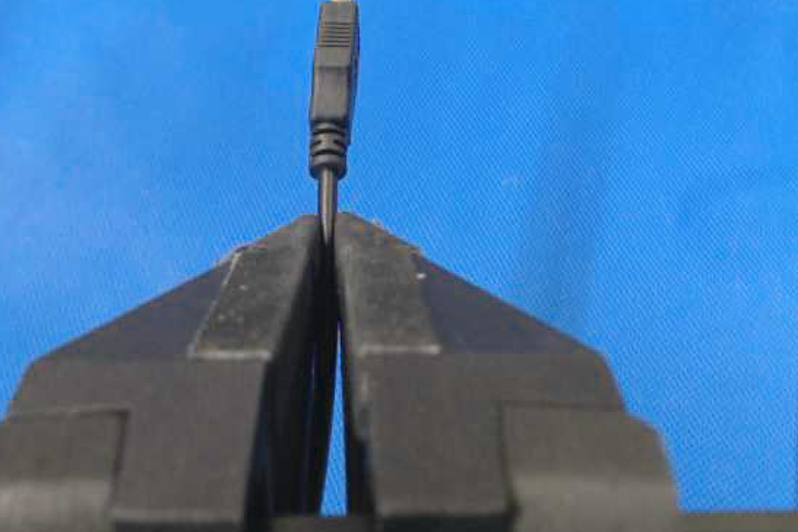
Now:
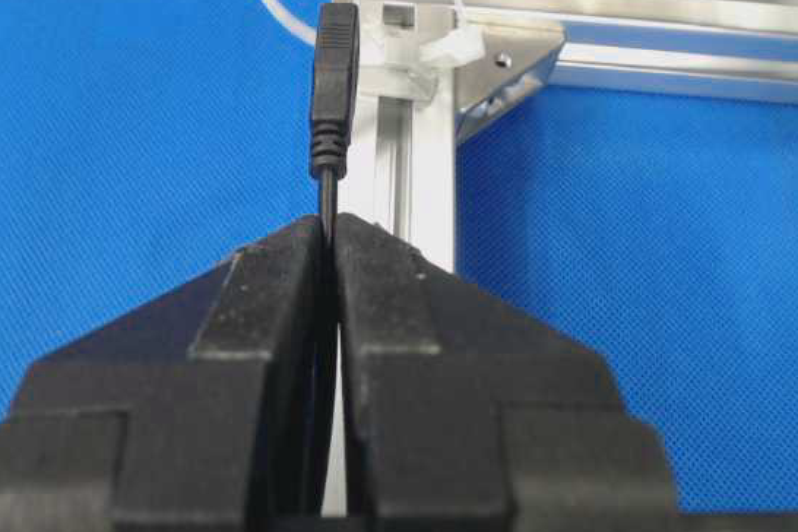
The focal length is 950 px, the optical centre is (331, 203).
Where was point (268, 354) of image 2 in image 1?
on the gripper
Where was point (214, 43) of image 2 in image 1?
[728, 31]
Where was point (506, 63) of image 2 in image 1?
out of view
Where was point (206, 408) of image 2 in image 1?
on the gripper
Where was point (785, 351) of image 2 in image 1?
out of view
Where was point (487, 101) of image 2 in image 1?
out of view
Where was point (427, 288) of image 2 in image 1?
on the gripper
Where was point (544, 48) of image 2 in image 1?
out of view
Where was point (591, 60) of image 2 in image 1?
out of view
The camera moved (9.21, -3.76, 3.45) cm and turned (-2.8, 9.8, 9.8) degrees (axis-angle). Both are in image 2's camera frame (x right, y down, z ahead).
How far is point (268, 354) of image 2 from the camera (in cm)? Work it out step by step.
Match in image 1: it moves with the camera, so can't triangulate
Depth by eye ≈ 9.6 cm
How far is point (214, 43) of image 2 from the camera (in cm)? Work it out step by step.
Match in image 1: (728, 31)
Lens distortion: small
Without the rotation = (728, 31) rotated by (2.8, -9.8, -9.8) degrees = (516, -56)
Parallax in x = 516 - 214 = 302 px
Pixels from centre = 516 - 331 = 185 px
Depth = (focal length * move right - pixels from centre * move ahead) / parallax = (950 * 9.21 - 185 * 3.45) / 302 = (8749.5 - 638.25) / 302 = 8111.25 / 302 = 26.9 cm
